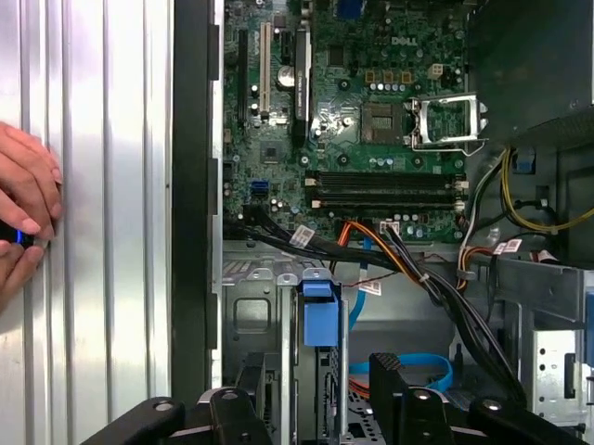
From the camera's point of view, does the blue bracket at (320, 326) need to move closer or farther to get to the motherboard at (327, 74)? farther
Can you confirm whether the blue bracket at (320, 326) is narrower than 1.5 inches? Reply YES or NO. YES
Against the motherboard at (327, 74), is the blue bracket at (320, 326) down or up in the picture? down
